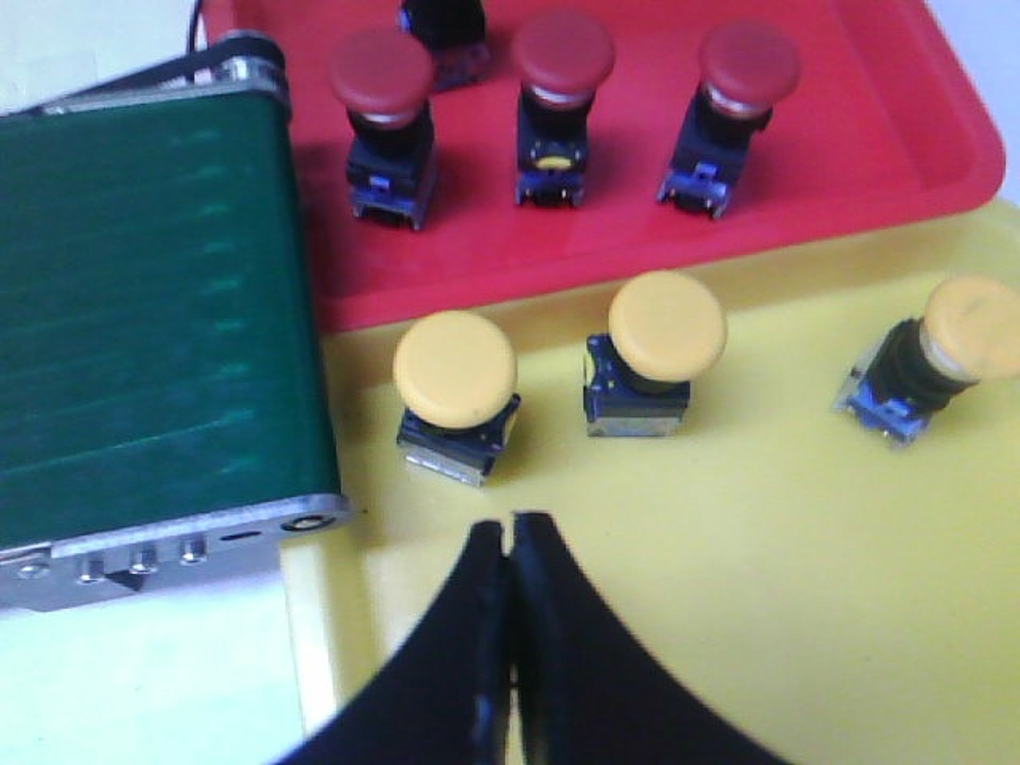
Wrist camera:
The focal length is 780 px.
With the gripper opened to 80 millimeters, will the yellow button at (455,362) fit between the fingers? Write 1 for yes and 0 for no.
1
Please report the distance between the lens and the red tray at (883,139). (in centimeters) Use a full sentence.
From the lens, the red tray at (883,139) is about 38.0 centimeters away.
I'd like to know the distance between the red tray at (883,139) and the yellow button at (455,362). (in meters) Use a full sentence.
The straight-line distance between the red tray at (883,139) and the yellow button at (455,362) is 0.265 meters.
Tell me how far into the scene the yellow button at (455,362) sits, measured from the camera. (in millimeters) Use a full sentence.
The yellow button at (455,362) appears at a camera distance of 239 millimeters.
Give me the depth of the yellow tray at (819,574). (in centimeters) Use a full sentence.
The yellow tray at (819,574) appears at a camera distance of 29.7 centimeters.
